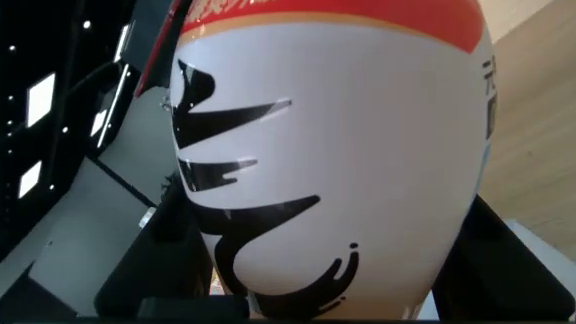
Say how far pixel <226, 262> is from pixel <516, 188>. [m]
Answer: 0.291m
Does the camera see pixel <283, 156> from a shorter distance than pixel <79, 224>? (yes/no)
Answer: yes
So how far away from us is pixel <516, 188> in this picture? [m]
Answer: 0.279m
